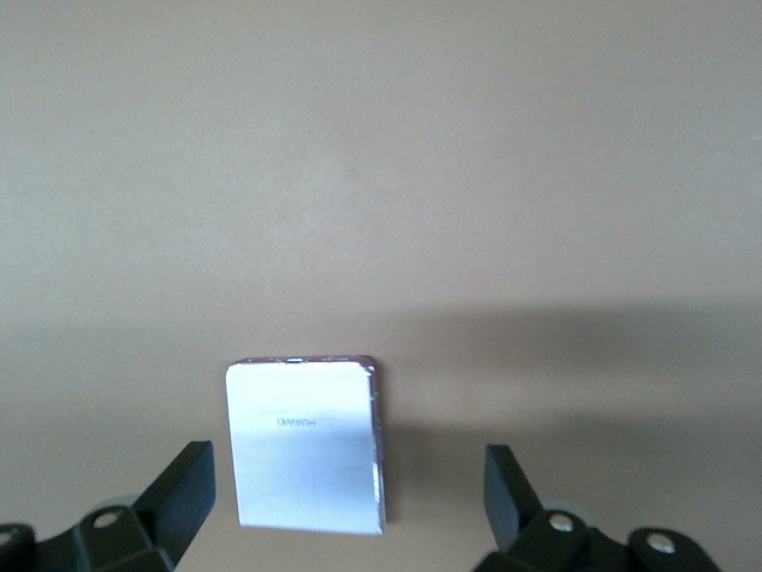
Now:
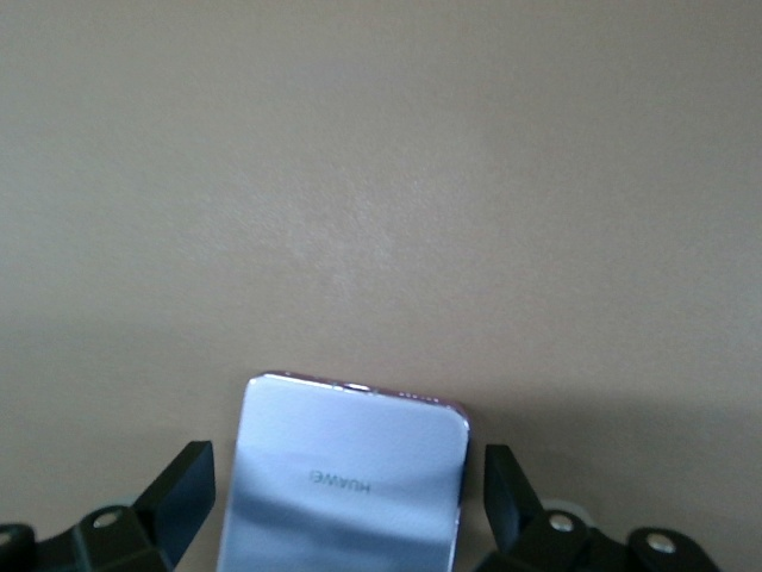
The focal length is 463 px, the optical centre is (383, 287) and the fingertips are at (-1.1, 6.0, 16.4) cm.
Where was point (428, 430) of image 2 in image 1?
[342, 381]
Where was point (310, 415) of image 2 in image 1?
[268, 384]
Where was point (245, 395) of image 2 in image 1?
[226, 379]
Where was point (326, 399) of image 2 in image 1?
[276, 372]
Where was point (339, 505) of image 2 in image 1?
[300, 450]
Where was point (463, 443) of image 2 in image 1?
[367, 385]
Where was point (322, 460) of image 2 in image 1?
[281, 412]
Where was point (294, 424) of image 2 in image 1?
[260, 393]
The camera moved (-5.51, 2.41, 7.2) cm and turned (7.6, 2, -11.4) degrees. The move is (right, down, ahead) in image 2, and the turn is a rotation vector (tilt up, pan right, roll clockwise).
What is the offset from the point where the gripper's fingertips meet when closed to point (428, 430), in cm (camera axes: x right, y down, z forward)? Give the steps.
In image 1: (342, 381)
Lens distortion: small
Without the rotation = (342, 381) rotated by (-7.6, -2, 11.4) degrees = (299, 435)
Shift in x = 299 - 428 = -129 px
Pixels from centre = 299 - 383 = -84 px
Depth = (focal length * move right - pixels from centre * move ahead) / shift = (463 * (-5.51) - (-84) * 7.2) / (-129) = (-2551.13 - (-604.8)) / (-129) = -1946.33 / (-129) = 15.1 cm
Right of the camera = (x - centre x) * depth / focal length = (428 - 383) * 15.1 / 463 = 1.5 cm
Down from the camera = (y - centre y) * depth / focal length = (430 - 287) * 15.1 / 463 = 4.7 cm
From the fingertips = (right, down, depth) - fingertips = (1.5, 4.7, 15.1) - (-1.1, 6.0, 16.4) = (2.6, -1.3, -1.3) cm
Between the fingers? maybe
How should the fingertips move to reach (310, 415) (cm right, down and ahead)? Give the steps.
In image 1: (268, 384)
Lens distortion: small
Without the rotation = (268, 384) rotated by (-7.6, -2, 11.4) degrees = (222, 423)
Shift in x = 222 - 310 = -88 px
Pixels from centre = 222 - 383 = -161 px
Depth = (focal length * move right - pixels from centre * move ahead) / shift = (463 * (-5.51) - (-161) * 7.2) / (-88) = (-2551.13 - (-1159.2)) / (-88) = -1391.93 / (-88) = 15.8 cm
Right of the camera = (x - centre x) * depth / focal length = (310 - 383) * 15.8 / 463 = -2.5 cm
Down from the camera = (y - centre y) * depth / focal length = (415 - 287) * 15.8 / 463 = 4.4 cm
From the fingertips = (right, down, depth) - fingertips = (-2.5, 4.4, 15.8) - (-1.1, 6.0, 16.4) = (-1.4, -1.6, -0.6) cm
Between the fingers? maybe
